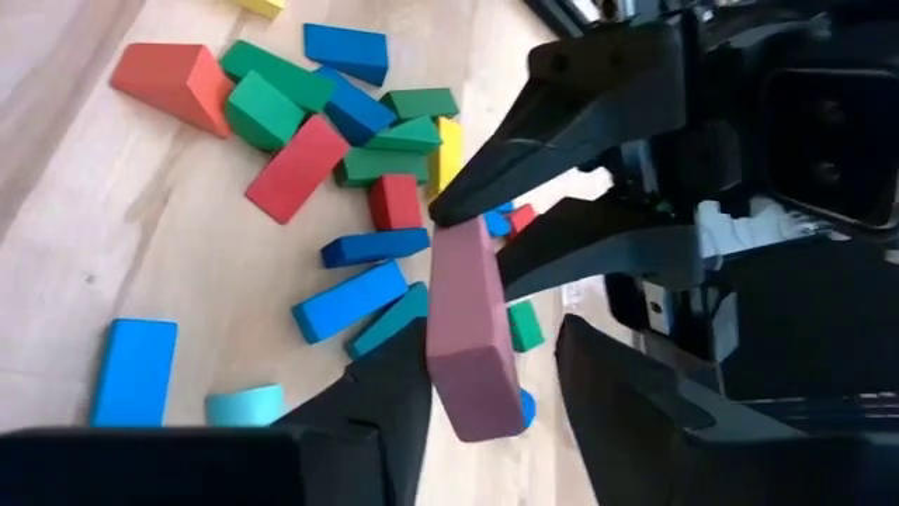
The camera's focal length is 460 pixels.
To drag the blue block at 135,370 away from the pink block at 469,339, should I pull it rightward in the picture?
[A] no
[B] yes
A
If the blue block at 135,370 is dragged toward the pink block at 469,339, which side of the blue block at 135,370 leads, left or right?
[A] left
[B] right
B
